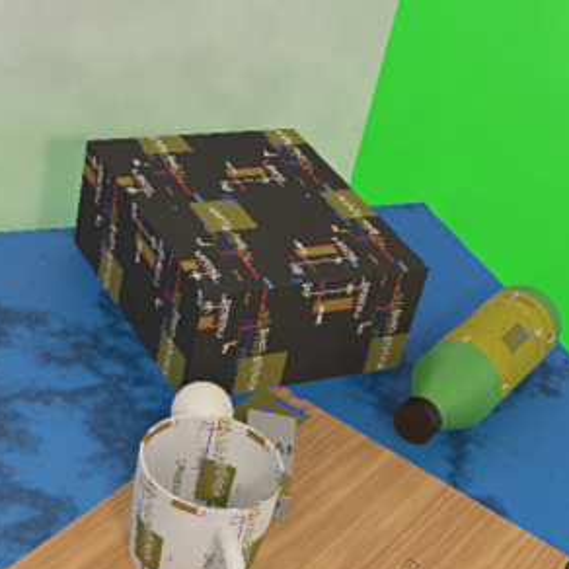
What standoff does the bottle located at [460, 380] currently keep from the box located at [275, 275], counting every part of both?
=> Around 2.4 centimetres
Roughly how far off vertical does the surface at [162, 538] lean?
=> Around 3 deg
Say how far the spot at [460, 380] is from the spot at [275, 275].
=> Around 14.3 centimetres
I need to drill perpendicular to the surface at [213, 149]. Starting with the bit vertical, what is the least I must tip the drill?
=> Around 0 deg
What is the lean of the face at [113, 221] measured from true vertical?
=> Around 0 deg
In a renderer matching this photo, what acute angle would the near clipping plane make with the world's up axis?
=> Around 32 deg
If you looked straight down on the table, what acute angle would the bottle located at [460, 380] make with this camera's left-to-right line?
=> Around 57 deg
